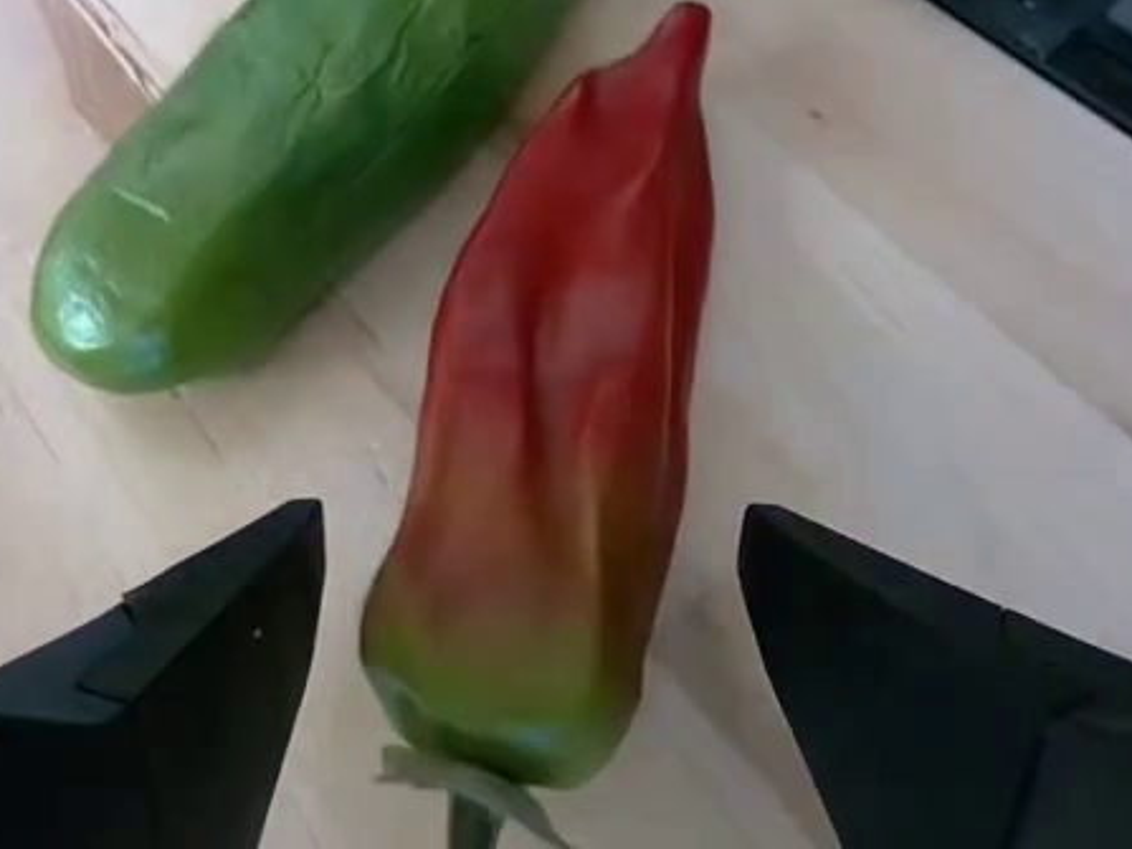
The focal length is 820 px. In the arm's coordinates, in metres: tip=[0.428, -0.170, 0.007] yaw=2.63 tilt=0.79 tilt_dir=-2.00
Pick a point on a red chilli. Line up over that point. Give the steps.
Red chilli: at (571, 394)
Where the gripper would land: (549, 543)
Error right in the image ≈ 0.003 m
Error up in the image ≈ 0.015 m
Image right, in the arm's axes = (cos(yaw), sin(yaw)) = (cos(2.63), sin(2.63)) = (-0.872, 0.490)
Image up, in the arm's axes = (-sin(yaw), cos(yaw)) = (-0.490, -0.872)
Move = error right · image right + error up · image up = 0.003 · (-0.872, 0.490) + 0.015 · (-0.490, -0.872) = (-0.010, -0.012) m
Target = tip + move = (0.428, -0.170) + (-0.010, -0.012) = (0.418, -0.182) m
Length of the move = √((-0.010)² + (-0.012)²) = 0.016 m
Already lined up (within 0.02 m)? 0.016 < 0.02, so yes
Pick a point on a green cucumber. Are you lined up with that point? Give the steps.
Green cucumber: at (305, 150)
Where the gripper would land: (549, 543)
Error right in the image ≈ -0.035 m
Error up in the image ≈ 0.057 m
Image right, in the arm's axes = (cos(yaw), sin(yaw)) = (cos(2.63), sin(2.63)) = (-0.872, 0.490)
Image up, in the arm's axes = (-sin(yaw), cos(yaw)) = (-0.490, -0.872)
Move = error right · image right + error up · image up = -0.035 · (-0.872, 0.490) + 0.057 · (-0.490, -0.872) = (0.003, -0.067) m
Target = tip + move = (0.428, -0.170) + (0.003, -0.067) = (0.431, -0.237) m
Length of the move = √(0.003² + (-0.067)²) = 0.067 m
Lined up (within 0.02 m)? 0.067 ≥ 0.02, so no
